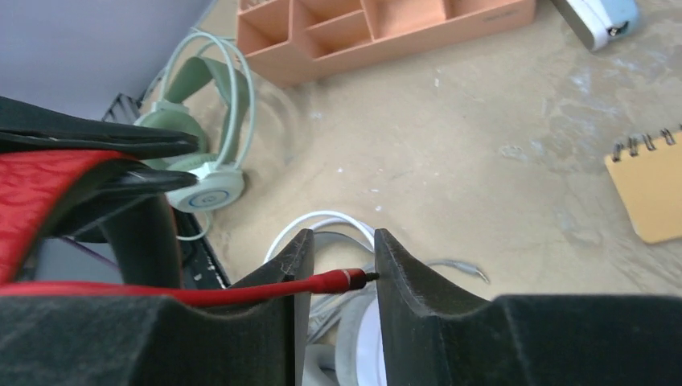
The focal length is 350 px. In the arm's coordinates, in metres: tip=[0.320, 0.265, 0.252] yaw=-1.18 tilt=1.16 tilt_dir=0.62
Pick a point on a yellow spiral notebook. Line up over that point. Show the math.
Yellow spiral notebook: pixel (645, 160)
Spot straight below the gripper: (454, 255)
Offset right in the image ≈ 0.165 m
Offset up in the image ≈ 0.074 m
Image right, in the arm's axes = (cos(yaw), sin(yaw)) = (cos(-1.18), sin(-1.18)) = (0.381, -0.925)
Image up, in the arm's axes = (-sin(yaw), cos(yaw)) = (0.925, 0.381)
Move = offset right · image right + offset up · image up = 0.165 · (0.381, -0.925) + 0.074 · (0.925, 0.381) = (0.131, -0.124) m
Target = tip + move = (0.320, 0.265) + (0.131, -0.124) = (0.451, 0.141) m
Length of the move = √(0.131² + (-0.124)²) = 0.180 m
Lined up to begin with (within 0.02 m)? 0.180 ≥ 0.02, so no
